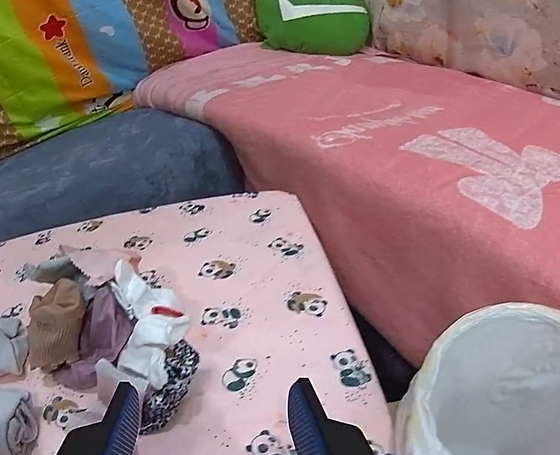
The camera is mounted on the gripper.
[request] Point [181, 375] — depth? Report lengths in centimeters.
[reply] 24.7 cm
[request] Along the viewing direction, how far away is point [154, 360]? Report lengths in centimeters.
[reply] 24.1 cm
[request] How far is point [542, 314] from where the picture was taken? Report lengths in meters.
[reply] 0.301 m
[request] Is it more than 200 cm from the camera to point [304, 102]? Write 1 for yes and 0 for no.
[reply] 0
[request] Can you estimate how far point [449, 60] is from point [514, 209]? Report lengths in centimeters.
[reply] 81.0 cm
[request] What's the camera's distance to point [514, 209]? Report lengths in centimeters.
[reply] 39.1 cm
